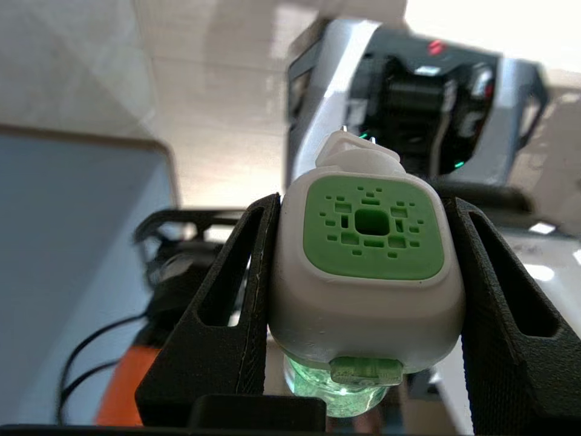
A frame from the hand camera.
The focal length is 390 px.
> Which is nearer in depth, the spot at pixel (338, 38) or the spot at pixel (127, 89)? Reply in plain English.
Pretty sure it's the spot at pixel (338, 38).
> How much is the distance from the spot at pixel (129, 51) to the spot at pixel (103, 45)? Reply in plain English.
Estimated: 0.064 metres.
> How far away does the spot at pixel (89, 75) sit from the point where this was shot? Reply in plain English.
Estimated at 1.152 metres.
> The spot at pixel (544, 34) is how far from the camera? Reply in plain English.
0.283 metres, roughly.
